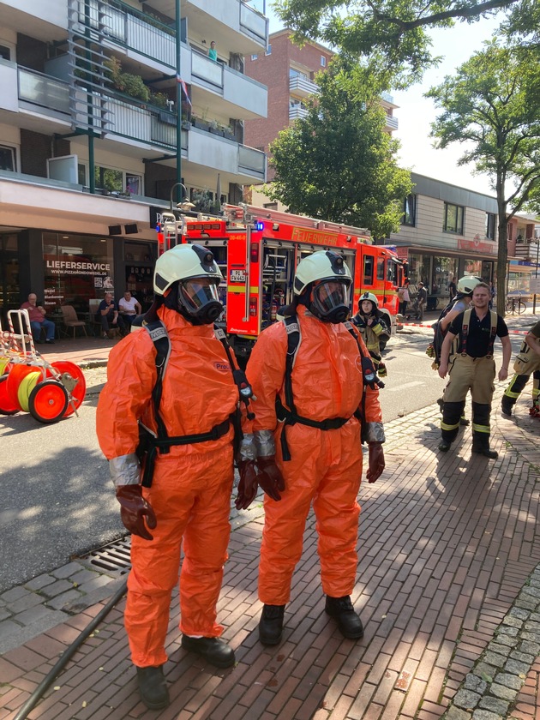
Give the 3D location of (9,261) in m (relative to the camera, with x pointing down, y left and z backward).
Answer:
(-2.73, 7.25, -15.82)

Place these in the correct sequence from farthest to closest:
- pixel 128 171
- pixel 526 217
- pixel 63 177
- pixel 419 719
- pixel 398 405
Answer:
pixel 526 217
pixel 128 171
pixel 63 177
pixel 398 405
pixel 419 719

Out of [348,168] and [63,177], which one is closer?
[63,177]

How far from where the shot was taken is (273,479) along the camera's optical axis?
284 centimetres

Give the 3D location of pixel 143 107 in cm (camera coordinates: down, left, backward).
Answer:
(-790, 396, -1778)

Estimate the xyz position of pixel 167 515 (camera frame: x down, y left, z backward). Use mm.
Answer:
(687, 452, -2508)

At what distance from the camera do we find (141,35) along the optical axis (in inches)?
687

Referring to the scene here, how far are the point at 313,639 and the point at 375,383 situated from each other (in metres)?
1.39

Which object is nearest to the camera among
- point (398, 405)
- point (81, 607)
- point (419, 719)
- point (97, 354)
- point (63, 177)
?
point (419, 719)

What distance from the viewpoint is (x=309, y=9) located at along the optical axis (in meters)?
10.1

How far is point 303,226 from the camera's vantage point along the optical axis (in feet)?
36.5

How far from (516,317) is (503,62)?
64.6 ft

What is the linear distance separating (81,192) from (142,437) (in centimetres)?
1342

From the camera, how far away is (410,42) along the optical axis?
32.8 feet

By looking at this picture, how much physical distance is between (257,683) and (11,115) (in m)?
15.6

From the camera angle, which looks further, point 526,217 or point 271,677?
point 526,217

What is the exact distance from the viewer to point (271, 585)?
2.96 metres

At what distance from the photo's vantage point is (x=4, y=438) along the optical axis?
6.75 metres

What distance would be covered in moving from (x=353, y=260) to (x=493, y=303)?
24.8m

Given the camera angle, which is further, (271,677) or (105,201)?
(105,201)

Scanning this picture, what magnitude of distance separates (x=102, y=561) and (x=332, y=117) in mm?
19134

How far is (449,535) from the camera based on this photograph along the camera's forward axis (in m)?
4.25

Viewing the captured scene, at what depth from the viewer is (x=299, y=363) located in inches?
115
